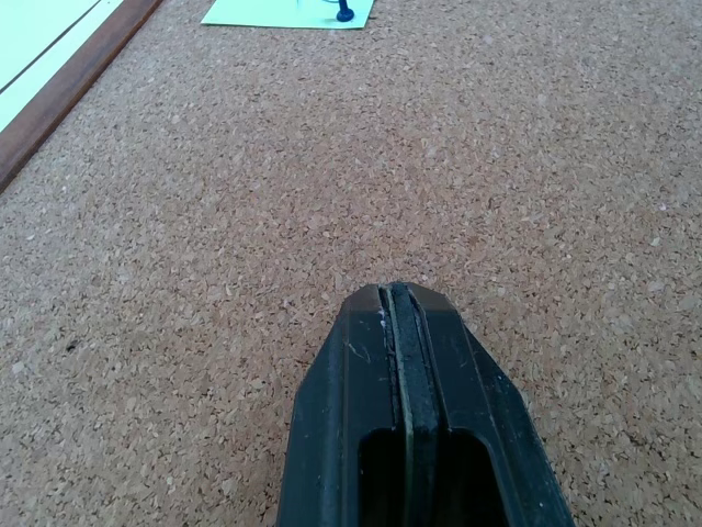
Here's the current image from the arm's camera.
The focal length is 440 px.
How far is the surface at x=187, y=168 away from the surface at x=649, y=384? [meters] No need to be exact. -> 0.14 m
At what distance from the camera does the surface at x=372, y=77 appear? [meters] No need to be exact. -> 0.15 m
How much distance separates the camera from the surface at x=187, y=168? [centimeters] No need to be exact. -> 14 cm
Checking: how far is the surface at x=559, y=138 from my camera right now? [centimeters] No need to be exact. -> 13 cm
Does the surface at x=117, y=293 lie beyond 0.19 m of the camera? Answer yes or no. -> No
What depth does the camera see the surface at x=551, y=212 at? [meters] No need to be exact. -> 0.12 m
